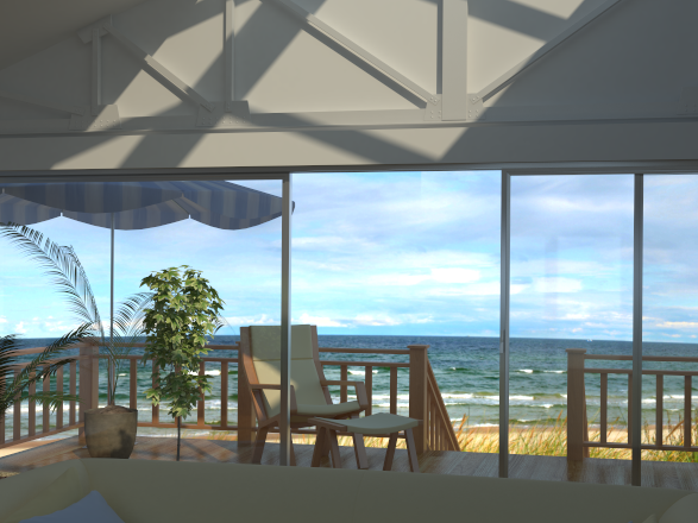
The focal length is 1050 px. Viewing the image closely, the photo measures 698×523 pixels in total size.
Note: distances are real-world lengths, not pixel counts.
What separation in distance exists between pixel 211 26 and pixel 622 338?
3.07 m

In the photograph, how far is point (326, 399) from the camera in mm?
7871

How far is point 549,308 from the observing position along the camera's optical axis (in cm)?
588

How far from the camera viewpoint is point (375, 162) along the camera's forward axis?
19.9 feet

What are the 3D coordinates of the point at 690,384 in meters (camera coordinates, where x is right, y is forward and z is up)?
(1.86, 5.68, -0.67)

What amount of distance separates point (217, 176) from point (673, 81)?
8.90 feet

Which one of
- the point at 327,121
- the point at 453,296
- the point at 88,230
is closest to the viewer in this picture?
the point at 327,121

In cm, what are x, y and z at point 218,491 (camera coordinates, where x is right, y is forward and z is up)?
(-47, 378, -83)

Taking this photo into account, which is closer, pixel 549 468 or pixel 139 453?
pixel 549 468

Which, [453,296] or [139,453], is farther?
[453,296]

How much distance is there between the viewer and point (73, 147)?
6575 millimetres

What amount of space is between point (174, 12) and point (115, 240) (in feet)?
4.77

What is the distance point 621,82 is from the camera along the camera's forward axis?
5.83 m

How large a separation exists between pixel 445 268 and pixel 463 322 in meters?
0.69

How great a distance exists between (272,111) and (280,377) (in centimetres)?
160

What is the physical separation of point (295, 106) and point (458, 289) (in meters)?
6.62

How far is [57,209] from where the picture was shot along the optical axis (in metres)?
6.73

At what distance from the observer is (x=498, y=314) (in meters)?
12.5

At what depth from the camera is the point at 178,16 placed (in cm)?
651

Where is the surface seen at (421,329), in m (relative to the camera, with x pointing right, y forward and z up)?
(0.87, 12.65, -0.82)

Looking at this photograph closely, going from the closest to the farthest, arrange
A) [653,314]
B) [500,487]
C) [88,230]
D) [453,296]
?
[500,487]
[653,314]
[88,230]
[453,296]

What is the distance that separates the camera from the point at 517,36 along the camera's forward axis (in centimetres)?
598

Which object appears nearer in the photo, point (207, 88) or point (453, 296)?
point (207, 88)
